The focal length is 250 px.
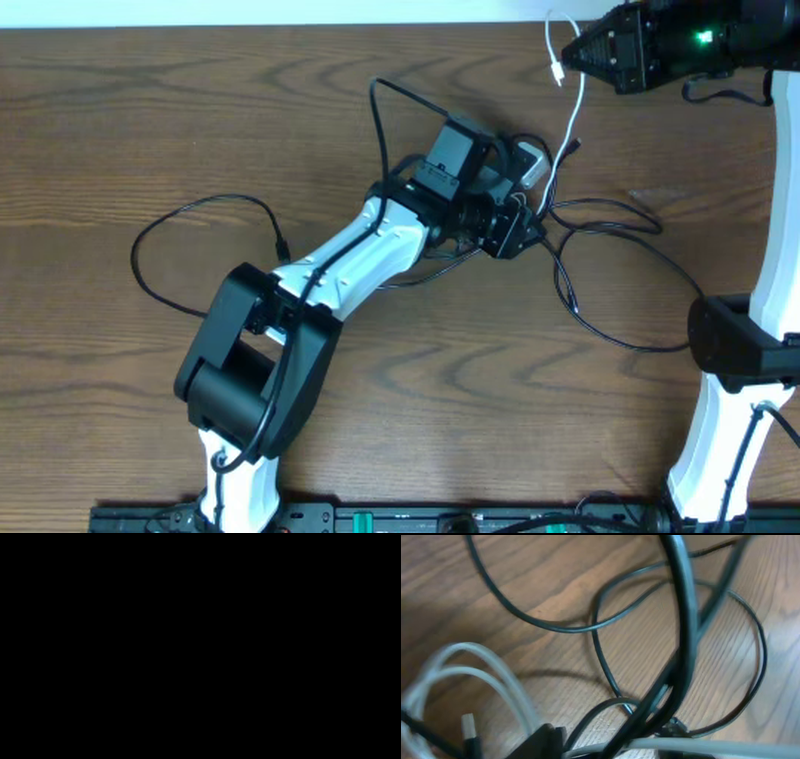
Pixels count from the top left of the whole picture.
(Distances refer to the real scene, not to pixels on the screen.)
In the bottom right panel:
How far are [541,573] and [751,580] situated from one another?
0.270m

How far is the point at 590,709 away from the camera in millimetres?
184

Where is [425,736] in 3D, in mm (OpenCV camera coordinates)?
(-97, 50, 141)

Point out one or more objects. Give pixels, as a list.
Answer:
- black cord (685,603)
- white cord (763,751)

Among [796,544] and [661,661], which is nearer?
[661,661]

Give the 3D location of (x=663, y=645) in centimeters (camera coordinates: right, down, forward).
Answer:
(5.8, -0.1, 22.7)

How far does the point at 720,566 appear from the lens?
29.2cm

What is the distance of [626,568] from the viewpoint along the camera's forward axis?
23.0 cm

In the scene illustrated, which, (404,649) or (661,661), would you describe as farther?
(661,661)

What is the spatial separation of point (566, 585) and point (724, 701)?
189mm

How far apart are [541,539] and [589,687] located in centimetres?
12.3

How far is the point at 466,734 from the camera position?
149 mm

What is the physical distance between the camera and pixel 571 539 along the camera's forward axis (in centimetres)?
21.3

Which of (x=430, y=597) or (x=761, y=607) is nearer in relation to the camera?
(x=430, y=597)

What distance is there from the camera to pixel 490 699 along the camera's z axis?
0.522 ft

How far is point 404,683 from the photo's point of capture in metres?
0.143

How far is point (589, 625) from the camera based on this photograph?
196mm

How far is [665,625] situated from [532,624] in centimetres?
12.2
